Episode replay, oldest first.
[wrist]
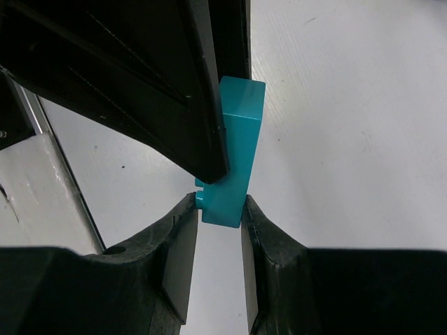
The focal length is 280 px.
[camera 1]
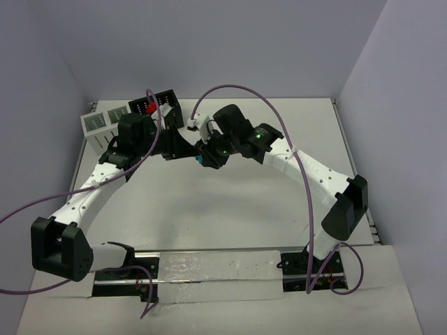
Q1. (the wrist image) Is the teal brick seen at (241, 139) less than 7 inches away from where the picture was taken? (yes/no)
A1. Yes.

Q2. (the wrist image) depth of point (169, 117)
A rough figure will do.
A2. Around 4 inches.

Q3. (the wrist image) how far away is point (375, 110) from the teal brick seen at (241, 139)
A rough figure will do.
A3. Around 13 inches.

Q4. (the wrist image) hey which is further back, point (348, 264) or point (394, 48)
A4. Point (394, 48).

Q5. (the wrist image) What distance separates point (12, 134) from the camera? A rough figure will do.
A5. Around 15 inches.

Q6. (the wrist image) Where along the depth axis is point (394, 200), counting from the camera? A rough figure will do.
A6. Around 14 inches.

